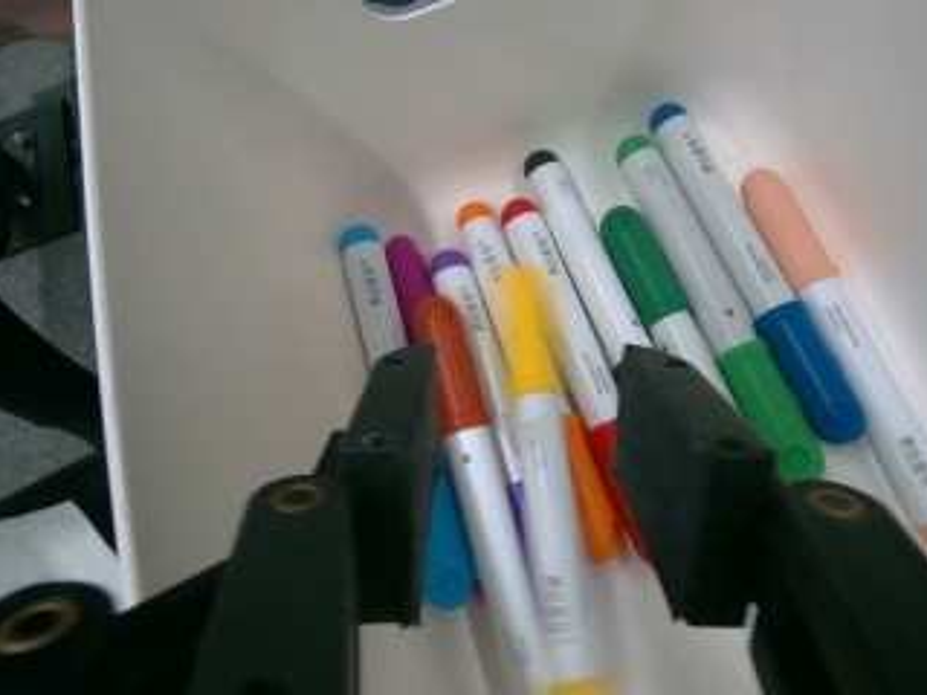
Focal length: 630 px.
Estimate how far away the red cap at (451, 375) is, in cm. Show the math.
Real size ≈ 4.7 cm
Endpoints: (432, 296), (465, 428)
Size in pixels = √((465 − 432)² + (428 − 296)²) = 136 px
Distance = focal length × real size ÷ size in pixels = 630 × 4.7 ÷ 136 = 21.8 cm
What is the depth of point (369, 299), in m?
0.215
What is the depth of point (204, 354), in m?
0.115
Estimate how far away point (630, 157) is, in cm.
22.5
